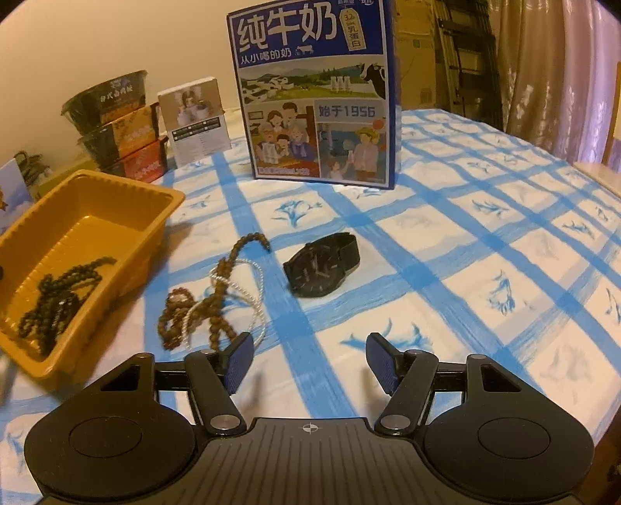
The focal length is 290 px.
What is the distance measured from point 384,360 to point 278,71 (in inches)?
14.64

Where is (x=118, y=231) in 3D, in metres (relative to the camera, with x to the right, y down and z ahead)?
(-0.262, -0.051, 0.336)

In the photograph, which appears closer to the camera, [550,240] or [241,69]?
[550,240]

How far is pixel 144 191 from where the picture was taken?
1.043 feet

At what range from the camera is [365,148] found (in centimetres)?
35.1

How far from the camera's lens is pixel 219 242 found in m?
0.316

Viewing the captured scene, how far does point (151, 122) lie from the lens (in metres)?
0.497

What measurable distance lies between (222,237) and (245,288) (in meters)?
0.099

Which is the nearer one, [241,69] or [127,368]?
[127,368]

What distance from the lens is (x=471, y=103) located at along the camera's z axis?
117.3 cm

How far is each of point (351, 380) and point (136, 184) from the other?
1.118 ft

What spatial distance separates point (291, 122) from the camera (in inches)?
14.34

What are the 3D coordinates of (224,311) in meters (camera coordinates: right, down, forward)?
(-0.070, 0.036, 0.235)

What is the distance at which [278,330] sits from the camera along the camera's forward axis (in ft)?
0.701

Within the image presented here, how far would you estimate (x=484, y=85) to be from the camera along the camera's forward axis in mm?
1152

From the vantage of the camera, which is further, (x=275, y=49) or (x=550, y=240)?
(x=275, y=49)

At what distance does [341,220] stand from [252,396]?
215 mm

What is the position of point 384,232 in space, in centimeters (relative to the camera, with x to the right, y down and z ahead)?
(8.0, -3.8, 29.6)

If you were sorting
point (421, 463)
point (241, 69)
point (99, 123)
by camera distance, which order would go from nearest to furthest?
point (421, 463)
point (241, 69)
point (99, 123)

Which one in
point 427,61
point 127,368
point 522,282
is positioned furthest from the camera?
point 427,61

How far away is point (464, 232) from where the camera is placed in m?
0.281

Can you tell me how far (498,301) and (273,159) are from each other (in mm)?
353

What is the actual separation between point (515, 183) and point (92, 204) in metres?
0.660
